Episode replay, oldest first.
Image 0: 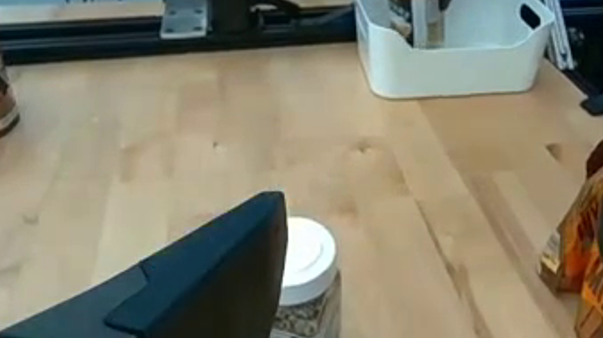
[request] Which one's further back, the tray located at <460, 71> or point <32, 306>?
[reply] tray located at <460, 71>
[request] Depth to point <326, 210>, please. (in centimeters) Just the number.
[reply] 45.3
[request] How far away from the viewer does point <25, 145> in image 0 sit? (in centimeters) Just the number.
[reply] 53.9
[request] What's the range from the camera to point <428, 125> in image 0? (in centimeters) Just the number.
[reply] 54.3
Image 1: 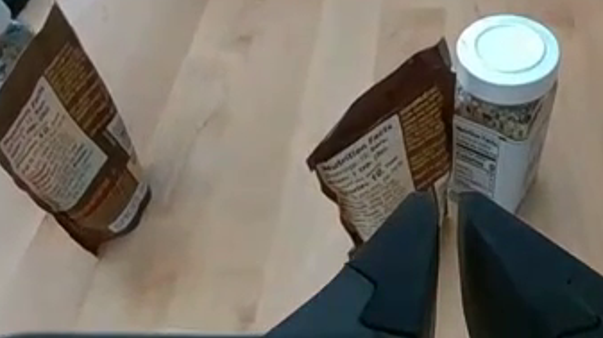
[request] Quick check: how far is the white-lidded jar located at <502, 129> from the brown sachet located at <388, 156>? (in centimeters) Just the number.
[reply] 5.5
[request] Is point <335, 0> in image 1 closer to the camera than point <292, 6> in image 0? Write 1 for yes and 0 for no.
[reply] 1
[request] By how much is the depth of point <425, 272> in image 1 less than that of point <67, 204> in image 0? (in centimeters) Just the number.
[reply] 39.9
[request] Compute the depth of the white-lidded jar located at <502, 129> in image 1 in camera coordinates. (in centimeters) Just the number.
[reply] 24.7
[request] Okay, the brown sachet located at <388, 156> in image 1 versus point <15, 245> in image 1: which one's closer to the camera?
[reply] brown sachet located at <388, 156> in image 1
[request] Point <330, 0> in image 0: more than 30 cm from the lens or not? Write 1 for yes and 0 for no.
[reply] 1
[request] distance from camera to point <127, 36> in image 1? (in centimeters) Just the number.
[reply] 45.8
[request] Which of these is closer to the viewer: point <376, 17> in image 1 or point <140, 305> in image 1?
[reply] point <140, 305> in image 1
